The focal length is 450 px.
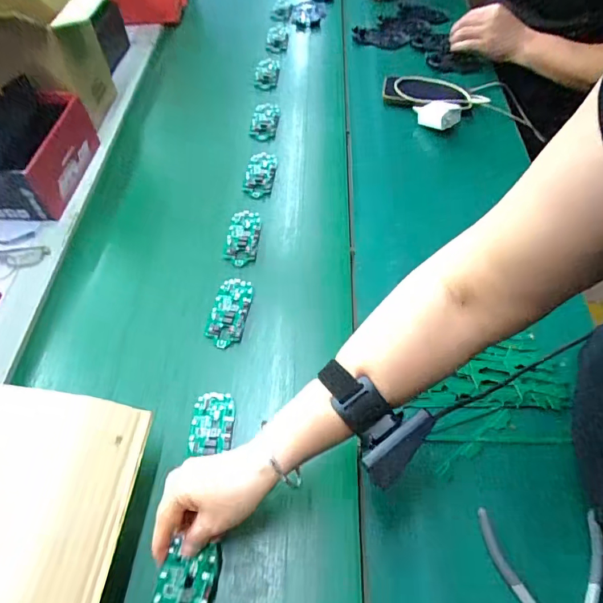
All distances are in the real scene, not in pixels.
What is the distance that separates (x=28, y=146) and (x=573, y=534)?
85.9 cm

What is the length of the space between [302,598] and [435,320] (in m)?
0.32

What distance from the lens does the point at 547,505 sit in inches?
17.25

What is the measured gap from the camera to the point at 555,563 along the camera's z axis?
405mm

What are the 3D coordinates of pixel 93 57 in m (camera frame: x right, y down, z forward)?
(-0.316, -0.370, 0.681)

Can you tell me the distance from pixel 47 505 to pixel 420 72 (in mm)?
919

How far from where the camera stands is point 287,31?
92.8 centimetres

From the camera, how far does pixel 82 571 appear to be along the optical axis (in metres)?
0.35

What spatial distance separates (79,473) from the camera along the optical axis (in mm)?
383

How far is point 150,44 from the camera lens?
33.33 inches

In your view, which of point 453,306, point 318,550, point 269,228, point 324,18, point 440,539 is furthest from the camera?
point 324,18

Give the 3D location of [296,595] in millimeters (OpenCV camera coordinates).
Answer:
(-5, 294, 448)

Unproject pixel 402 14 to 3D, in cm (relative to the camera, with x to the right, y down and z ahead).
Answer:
(22.0, -62.4, 97.6)

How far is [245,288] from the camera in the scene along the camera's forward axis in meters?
0.58

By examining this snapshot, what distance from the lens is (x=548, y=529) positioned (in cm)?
42.5

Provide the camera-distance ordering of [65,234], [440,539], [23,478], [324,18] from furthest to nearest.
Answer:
1. [324,18]
2. [65,234]
3. [440,539]
4. [23,478]

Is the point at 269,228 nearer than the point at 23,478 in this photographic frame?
No

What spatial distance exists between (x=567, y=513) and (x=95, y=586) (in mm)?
425

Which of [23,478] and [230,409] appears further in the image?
[230,409]

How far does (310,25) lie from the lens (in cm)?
96.4

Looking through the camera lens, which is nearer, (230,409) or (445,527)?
(445,527)

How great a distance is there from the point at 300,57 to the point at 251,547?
848mm

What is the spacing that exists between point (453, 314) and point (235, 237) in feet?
1.25
